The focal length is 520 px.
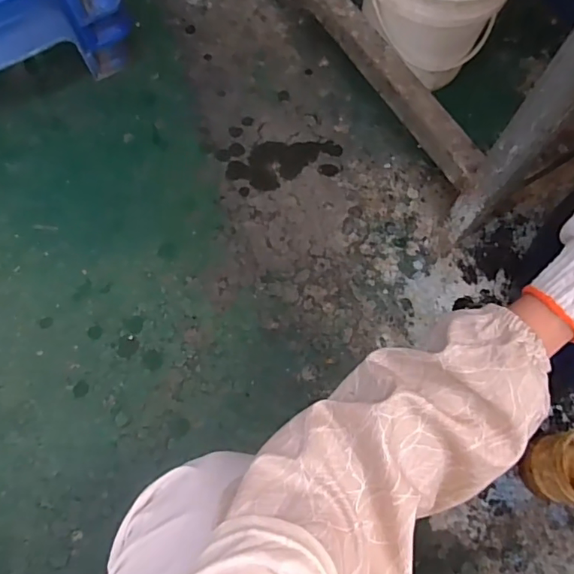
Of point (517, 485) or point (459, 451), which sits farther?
point (517, 485)

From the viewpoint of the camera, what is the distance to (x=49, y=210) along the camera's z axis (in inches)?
31.31

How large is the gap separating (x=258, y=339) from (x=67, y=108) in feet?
1.670

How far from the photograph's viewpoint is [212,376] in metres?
0.721

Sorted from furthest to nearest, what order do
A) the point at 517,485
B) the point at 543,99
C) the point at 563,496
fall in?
the point at 517,485 → the point at 563,496 → the point at 543,99

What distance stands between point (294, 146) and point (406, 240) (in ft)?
0.777

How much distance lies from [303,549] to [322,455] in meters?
0.066

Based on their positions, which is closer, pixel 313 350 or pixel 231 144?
pixel 313 350

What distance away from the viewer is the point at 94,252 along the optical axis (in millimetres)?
774

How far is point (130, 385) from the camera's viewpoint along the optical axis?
70.9 centimetres

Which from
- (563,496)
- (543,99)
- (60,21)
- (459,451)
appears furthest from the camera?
(60,21)

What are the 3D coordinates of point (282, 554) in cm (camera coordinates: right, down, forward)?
(-0.2, 13.2, 26.3)

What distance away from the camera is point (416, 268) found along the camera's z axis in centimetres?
78.0

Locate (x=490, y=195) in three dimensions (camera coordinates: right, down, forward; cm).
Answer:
(25.6, -11.6, 63.9)

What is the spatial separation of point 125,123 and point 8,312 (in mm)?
347

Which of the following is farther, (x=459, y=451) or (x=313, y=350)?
(x=313, y=350)

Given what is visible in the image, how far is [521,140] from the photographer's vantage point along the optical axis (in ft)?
1.794

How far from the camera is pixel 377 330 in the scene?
748 mm

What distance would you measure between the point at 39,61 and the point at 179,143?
27.6 cm

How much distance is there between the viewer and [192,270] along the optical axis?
0.766m

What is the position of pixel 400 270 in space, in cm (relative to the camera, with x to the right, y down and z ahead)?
(17.3, -2.7, 77.9)

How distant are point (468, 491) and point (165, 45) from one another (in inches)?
33.82

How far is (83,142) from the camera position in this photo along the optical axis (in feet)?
2.749
